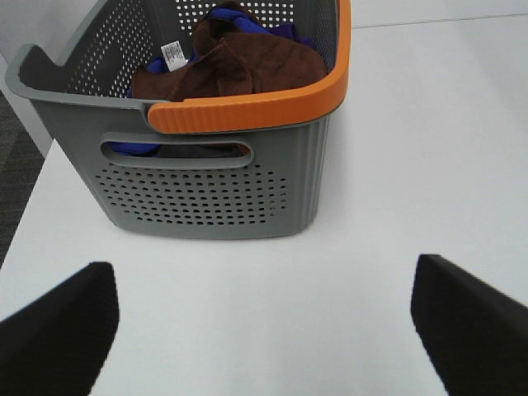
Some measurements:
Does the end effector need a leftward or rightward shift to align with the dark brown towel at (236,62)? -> Left!
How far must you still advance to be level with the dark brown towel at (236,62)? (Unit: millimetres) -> 370 mm.
